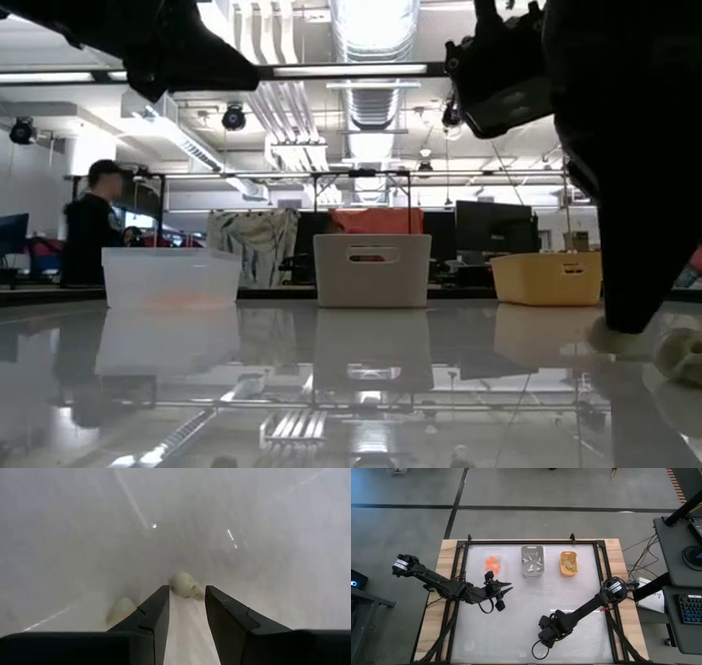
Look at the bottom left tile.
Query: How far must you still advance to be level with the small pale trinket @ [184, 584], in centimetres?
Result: 1.4
